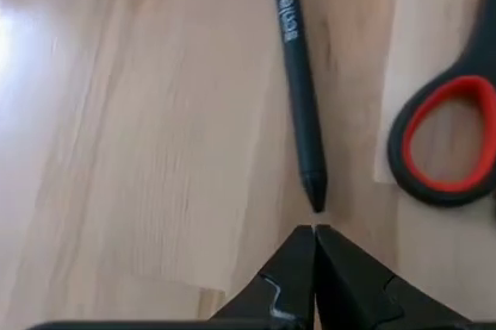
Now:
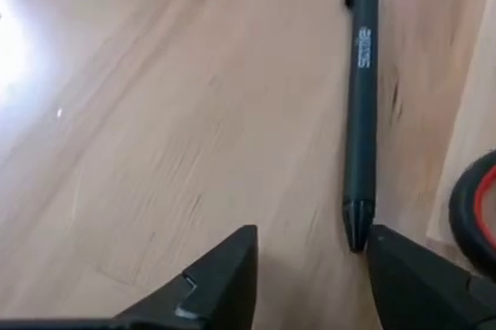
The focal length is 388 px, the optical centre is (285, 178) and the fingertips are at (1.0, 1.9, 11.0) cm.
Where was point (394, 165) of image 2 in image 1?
[338, 122]
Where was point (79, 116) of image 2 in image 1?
[78, 136]
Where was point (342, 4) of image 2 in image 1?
out of view
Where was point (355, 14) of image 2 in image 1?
out of view
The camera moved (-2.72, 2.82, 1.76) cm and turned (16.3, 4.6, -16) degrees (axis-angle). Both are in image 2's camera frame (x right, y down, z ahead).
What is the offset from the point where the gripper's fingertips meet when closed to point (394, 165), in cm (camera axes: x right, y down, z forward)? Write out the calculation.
Same point in image 1: (338, 122)
Lens distortion: small
With the camera's turn undone = (338, 122) rotated by (-16.3, -4.6, 16) degrees = (305, 244)
Disparity in x = 305 - 394 = -89 px
Pixels from centre = 305 - 285 = 20 px
Depth = (focal length * move right - pixels from centre * move ahead) / disparity = (388 * (-2.72) - 20 * 1.76) / (-89) = (-1055.36 - 35.2) / (-89) = -1090.56 / (-89) = 12.3 cm
Right of the camera = (x - centre x) * depth / focal length = (394 - 285) * 12.3 / 388 = 3.5 cm
Down from the camera = (y - centre y) * depth / focal length = (165 - 178) * 12.3 / 388 = -0.4 cm
From the fingertips = (right, down, depth) - fingertips = (3.5, -0.4, 12.3) - (1.0, 1.9, 11.0) = (2.5, -2.3, 1.3) cm
Between the fingers? no
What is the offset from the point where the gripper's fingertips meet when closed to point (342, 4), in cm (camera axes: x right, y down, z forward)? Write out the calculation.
Same point in image 1: out of view, so can't triangulate
Depth by eye: about 15.2 cm
Right of the camera = (x - centre x) * depth / focal length = (342 - 285) * 15.2 / 388 = 2.2 cm
Down from the camera = (y - centre y) * depth / focal length = (4 - 178) * 15.2 / 388 = -6.8 cm
From the fingertips = (right, down, depth) - fingertips = (2.2, -6.8, 15.2) - (1.0, 1.9, 11.0) = (1.2, -8.7, 4.2) cm
Between the fingers? no
